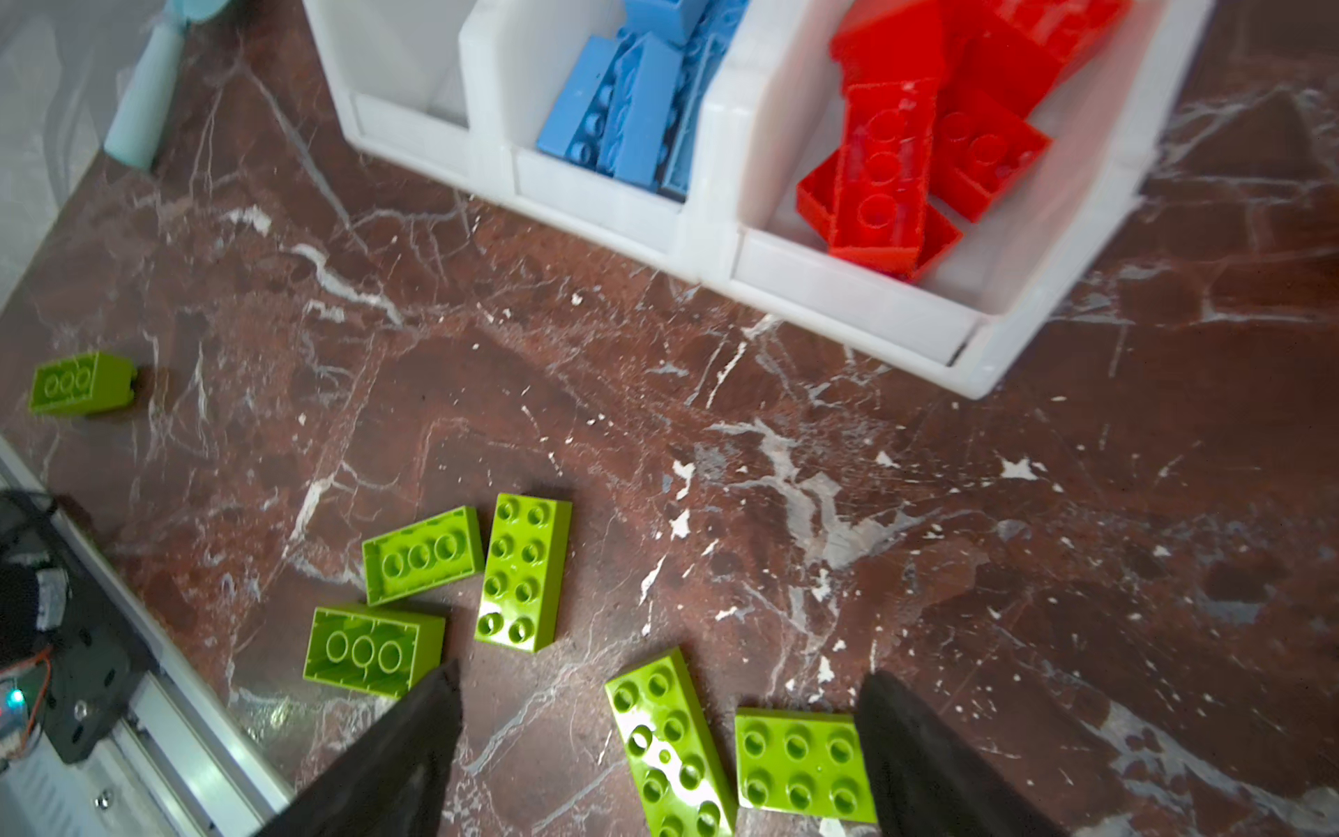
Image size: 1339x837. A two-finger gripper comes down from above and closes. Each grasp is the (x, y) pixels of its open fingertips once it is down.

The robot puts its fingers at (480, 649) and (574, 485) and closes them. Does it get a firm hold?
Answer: Yes

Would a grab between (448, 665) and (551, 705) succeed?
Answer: No

